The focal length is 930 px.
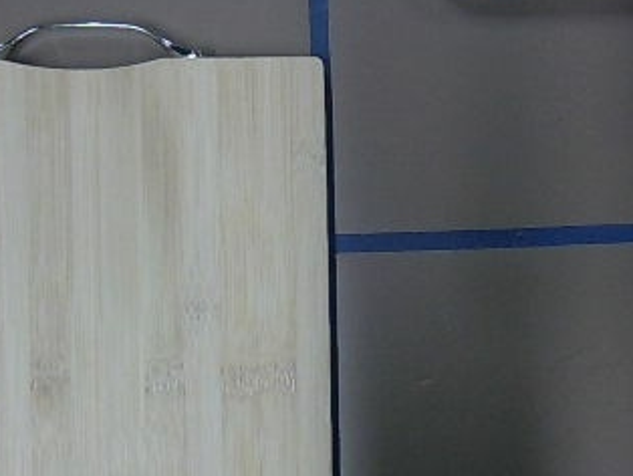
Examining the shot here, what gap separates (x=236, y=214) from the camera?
474mm

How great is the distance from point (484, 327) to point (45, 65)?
10.21 inches

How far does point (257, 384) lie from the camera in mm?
474

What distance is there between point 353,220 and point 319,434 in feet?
0.363

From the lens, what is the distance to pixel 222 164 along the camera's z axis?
47.4cm

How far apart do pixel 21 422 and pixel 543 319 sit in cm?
27.1

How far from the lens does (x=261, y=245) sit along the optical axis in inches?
18.64

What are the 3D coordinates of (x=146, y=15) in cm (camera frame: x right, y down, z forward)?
(-8.5, -11.2, 47.9)

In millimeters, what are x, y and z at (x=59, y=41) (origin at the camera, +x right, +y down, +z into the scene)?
(-129, -99, 479)

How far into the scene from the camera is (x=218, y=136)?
47.4 cm

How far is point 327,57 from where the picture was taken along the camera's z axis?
18.80 inches

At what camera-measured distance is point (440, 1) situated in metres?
0.476

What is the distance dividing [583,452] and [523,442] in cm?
3.2

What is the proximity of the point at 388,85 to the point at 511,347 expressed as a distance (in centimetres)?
14.9

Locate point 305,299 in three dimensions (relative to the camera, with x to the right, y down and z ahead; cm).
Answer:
(-0.5, 3.1, 47.4)

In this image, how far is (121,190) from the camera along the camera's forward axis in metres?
0.474

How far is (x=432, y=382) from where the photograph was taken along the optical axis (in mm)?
479

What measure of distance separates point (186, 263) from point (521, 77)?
0.195 metres
